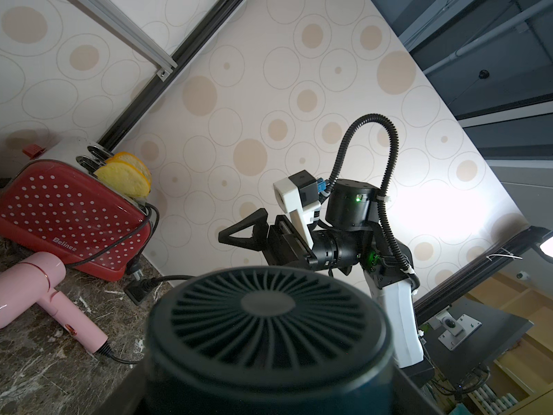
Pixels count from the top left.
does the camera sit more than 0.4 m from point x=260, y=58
Yes.
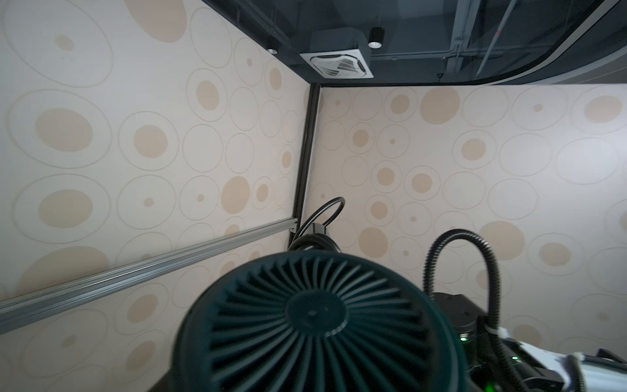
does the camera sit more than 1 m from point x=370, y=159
No.
